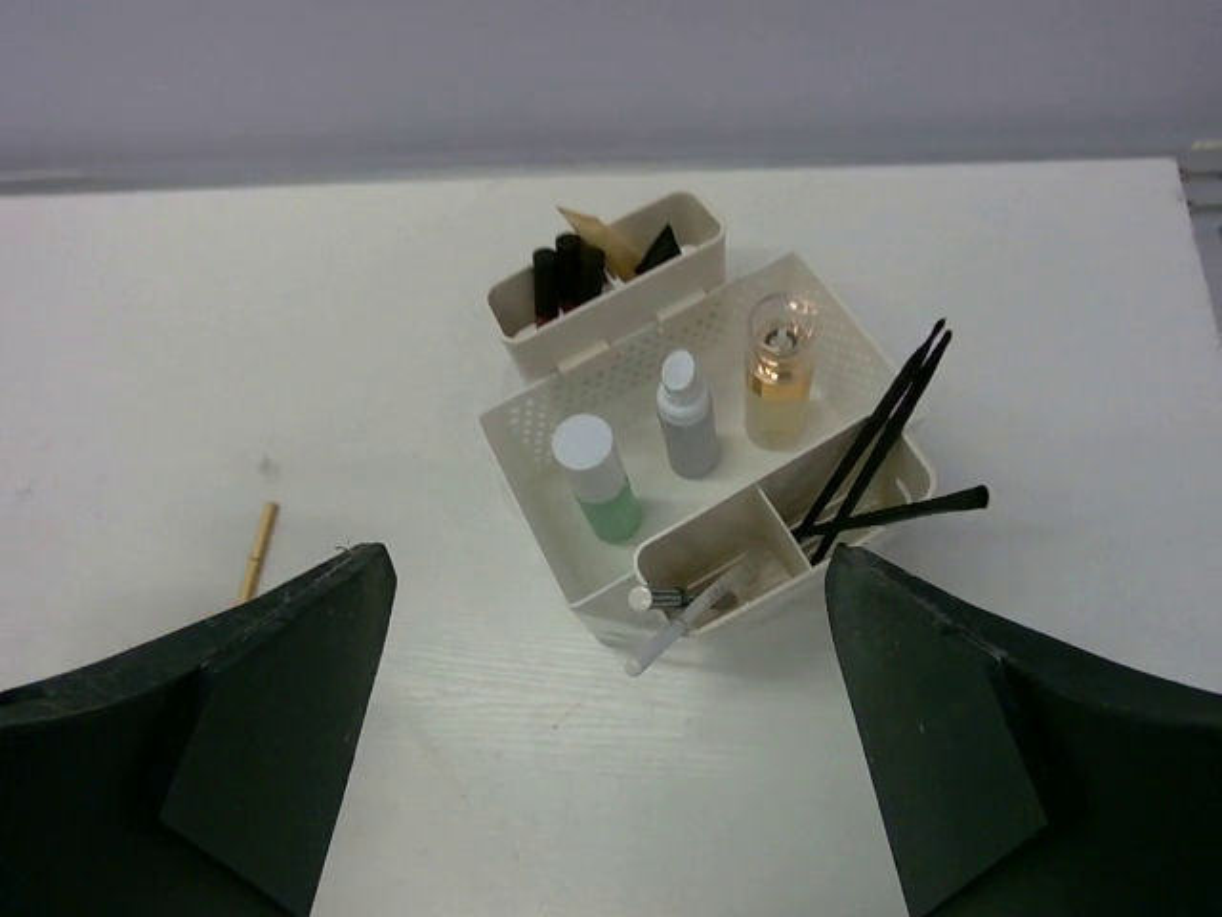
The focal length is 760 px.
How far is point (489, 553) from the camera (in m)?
0.473
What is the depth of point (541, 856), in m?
0.398
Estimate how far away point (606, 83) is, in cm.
53.9
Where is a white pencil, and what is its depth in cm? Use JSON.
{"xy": [686, 623], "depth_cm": 30.8}
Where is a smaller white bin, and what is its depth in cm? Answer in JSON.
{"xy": [631, 287], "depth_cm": 37.3}
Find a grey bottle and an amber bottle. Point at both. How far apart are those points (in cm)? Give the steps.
Grey bottle: pixel (688, 423), depth ≈ 40.1 cm
Amber bottle: pixel (778, 362), depth ≈ 38.3 cm
Difference across the image ≈ 5.3 cm
Depth difference = 40.1 - 38.3 = 1.8 cm
Distance = √(difference across the image² + depth difference²) = √(5.3² + 1.8²) = 5.6 cm
